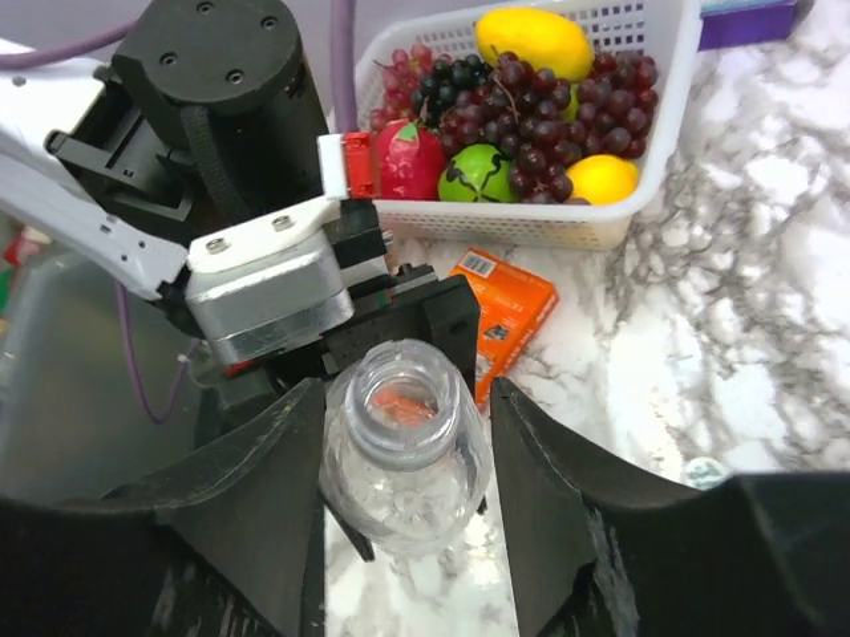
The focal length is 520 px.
Q: Turn the image a quarter turn anticlockwise: which of the bottle @ [408, 438] or the orange packet @ [518, 299] is then nearer the left-hand edge?
A: the orange packet
Q: Suppose a depth sensor read the bottle @ [408, 438] as exactly as far away as the orange packet @ [518, 299], and the reading for the orange packet @ [518, 299] was accurate. Was the reading for the bottle @ [408, 438] too low or too high?
A: too high
Q: Imagine walking toward the camera from a point far beyond both objects along its line of sight. Which would you reach first, the bottle @ [408, 438] or the orange packet @ [518, 299]?
A: the orange packet
